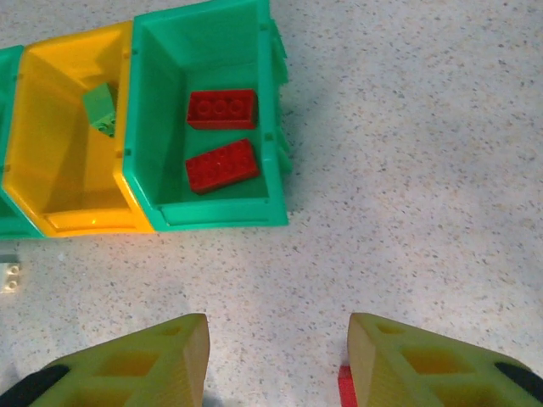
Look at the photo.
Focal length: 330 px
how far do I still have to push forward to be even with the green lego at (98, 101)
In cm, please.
27.7cm
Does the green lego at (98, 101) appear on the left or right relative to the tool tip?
Left
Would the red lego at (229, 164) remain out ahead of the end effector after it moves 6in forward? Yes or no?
Yes
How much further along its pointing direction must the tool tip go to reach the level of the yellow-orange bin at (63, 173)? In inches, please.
9.7in
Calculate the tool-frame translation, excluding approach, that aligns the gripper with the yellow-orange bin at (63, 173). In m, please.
Left: 0.215m, then down: 0.045m
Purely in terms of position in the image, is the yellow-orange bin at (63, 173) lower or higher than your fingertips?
Higher
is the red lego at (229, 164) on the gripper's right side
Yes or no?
No
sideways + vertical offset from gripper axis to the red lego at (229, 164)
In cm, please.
Left: 4.1cm, then down: 2.5cm
